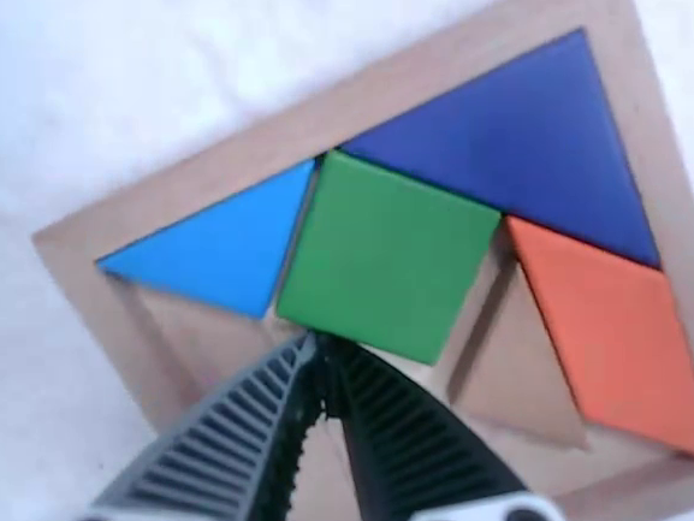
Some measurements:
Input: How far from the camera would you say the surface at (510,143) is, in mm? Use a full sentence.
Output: The distance between the lens and the surface at (510,143) is 101 mm.
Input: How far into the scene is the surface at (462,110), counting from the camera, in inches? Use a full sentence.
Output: Looking through the camera, the surface at (462,110) is about 3.9 in away.
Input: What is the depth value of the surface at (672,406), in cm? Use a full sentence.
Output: From where the picture was taken, the surface at (672,406) is about 11.7 cm away.
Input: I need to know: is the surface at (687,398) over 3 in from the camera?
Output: Yes
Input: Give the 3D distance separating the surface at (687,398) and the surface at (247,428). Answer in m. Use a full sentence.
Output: The segment joining the surface at (687,398) and the surface at (247,428) has a length of 0.093 m.
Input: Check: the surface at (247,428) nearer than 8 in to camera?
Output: Yes
